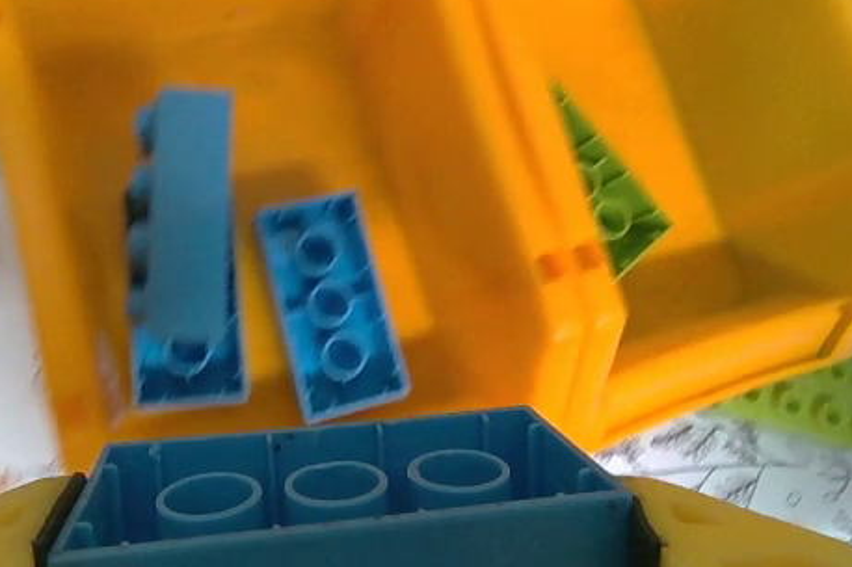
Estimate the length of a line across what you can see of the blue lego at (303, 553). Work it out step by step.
Real span ≈ 6.5 cm
Endpoints: (45, 553), (659, 553)
Span in pixels = 659 − 45 = 614 px
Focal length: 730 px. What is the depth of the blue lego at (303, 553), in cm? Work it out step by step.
Distance = focal length × real span ÷ span in pixels = 730 × 6.5 ÷ 614 = 7.7 cm
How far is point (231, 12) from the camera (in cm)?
23.9
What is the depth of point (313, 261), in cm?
22.0
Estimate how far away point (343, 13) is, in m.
0.241
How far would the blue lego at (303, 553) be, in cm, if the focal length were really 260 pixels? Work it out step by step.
Distance = focal length × real span ÷ span in pixels = 260 × 6.5 ÷ 614 = 2.8 cm
